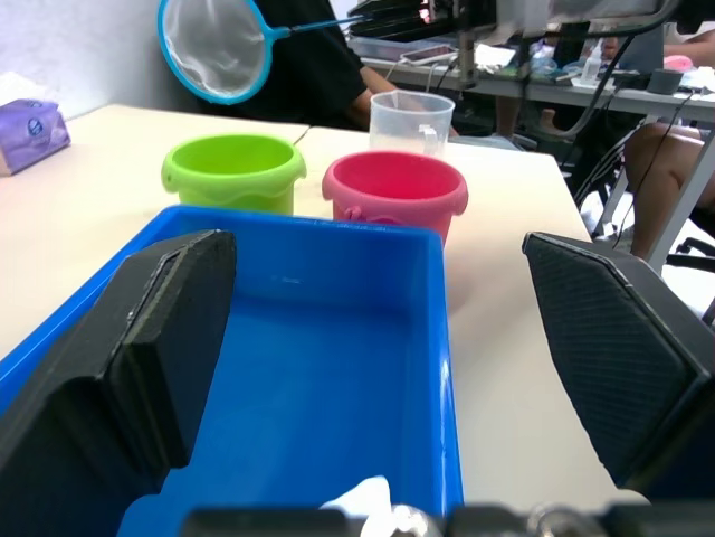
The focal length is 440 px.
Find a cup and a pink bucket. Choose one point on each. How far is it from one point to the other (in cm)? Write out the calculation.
Cup: pixel (410, 122), depth ≈ 46.8 cm
Pink bucket: pixel (385, 184), depth ≈ 43.4 cm
Offset across the image ≈ 7.7 cm
Depth offset = 46.8 - 43.4 = 3.4 cm
Distance = √(offset across the image² + depth offset²) = √(7.7² + 3.4²) = 8.4 cm
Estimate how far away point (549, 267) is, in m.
0.09
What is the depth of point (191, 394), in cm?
7.1
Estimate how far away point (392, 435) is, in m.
0.25
